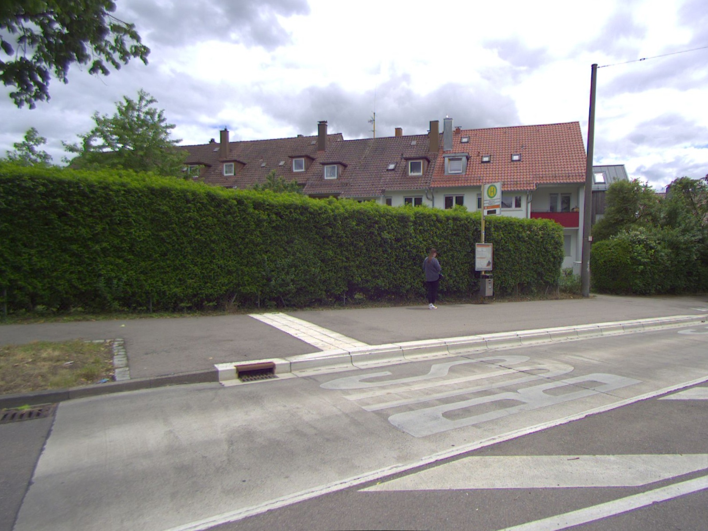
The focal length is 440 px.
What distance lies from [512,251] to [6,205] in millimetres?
14367

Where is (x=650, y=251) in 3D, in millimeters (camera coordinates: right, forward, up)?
(14208, 20018, 658)

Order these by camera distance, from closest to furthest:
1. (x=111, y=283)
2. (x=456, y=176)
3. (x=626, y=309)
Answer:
(x=111, y=283)
(x=626, y=309)
(x=456, y=176)

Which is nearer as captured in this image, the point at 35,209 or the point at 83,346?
the point at 83,346

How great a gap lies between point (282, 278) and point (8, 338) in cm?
563

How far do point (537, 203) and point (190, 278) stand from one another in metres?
25.7

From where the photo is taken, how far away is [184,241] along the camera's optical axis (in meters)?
10.3

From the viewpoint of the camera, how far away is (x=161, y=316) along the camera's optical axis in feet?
31.5

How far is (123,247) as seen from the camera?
985 centimetres

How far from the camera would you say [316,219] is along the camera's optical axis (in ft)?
39.0

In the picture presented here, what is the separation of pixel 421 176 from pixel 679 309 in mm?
20076

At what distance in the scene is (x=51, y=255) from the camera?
9.22 metres

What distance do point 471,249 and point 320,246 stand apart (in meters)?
5.74

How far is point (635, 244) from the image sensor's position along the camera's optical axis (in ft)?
64.9

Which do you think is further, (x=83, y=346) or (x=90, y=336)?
(x=90, y=336)

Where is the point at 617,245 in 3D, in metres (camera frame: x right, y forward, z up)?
(12.59, 20.06, 0.90)

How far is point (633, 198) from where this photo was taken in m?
21.9

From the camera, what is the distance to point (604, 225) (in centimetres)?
2235

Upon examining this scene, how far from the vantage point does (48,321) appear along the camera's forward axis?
8.63 meters

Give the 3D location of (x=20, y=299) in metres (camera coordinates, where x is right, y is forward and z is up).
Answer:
(-6.66, 9.18, -0.66)

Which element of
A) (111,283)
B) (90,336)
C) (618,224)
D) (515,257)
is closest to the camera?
(90,336)

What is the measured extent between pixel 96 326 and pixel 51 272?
6.42 ft

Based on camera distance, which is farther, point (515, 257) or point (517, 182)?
point (517, 182)
